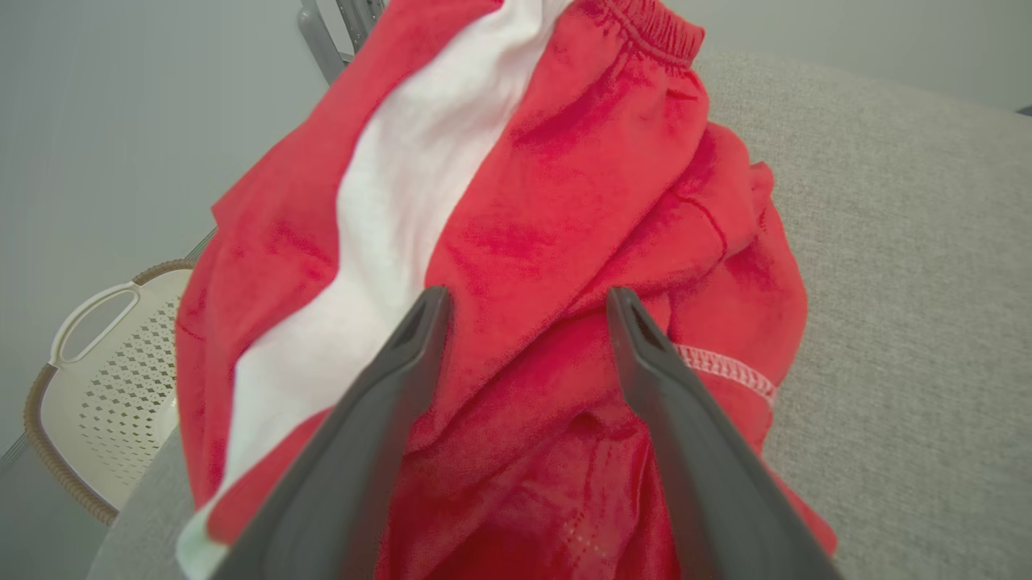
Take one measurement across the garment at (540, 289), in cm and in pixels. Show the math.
Actual span ≈ 20.9 cm
Opposite edges: (187, 289), (803, 289)
Span in pixels = 803 − 187 = 616 px
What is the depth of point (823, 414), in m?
0.14
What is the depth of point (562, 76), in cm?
12.2
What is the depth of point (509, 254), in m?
0.11
